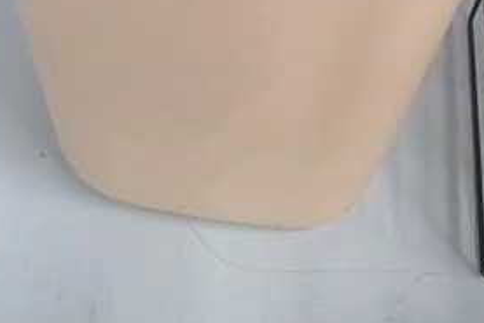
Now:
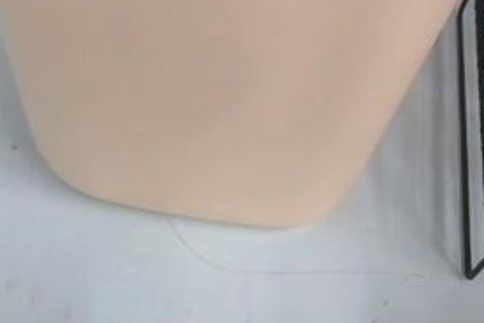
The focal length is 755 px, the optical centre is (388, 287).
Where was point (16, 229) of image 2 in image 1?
[43, 232]
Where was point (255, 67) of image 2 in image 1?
[268, 66]
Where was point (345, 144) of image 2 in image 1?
[356, 141]
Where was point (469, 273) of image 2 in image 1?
out of view
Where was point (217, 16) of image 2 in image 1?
[230, 17]
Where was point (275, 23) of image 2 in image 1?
[285, 22]
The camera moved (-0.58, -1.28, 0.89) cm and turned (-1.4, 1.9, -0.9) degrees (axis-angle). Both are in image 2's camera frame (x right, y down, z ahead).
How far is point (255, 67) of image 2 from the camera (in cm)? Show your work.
Same point in image 1: (268, 66)
Lens distortion: small
Corrected for the turn = (268, 66) rotated by (1.4, -1.9, 0.9) degrees = (245, 42)
Disparity in y = 42 - 67 = -25 px
Pixels from centre = 42 - 287 = -245 px
Depth = (focal length · move down - pixels from centre · move ahead) / disparity = (755 · (-1.28) - (-245) · 0.89) / (-25) = (-966.4 - (-218.05)) / (-25) = -748.35 / (-25) = 29.9 cm
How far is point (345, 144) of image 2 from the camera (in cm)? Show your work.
Same point in image 1: (356, 141)
Lens distortion: small
Corrected for the turn = (356, 141) rotated by (1.4, -1.9, 0.9) degrees = (333, 121)
Disparity in y = 121 - 144 = -23 px
Pixels from centre = 121 - 287 = -166 px
Depth = (focal length · move down - pixels from centre · move ahead) / disparity = (755 · (-1.28) - (-166) · 0.89) / (-23) = (-966.4 - (-147.74)) / (-23) = -818.66 / (-23) = 35.6 cm
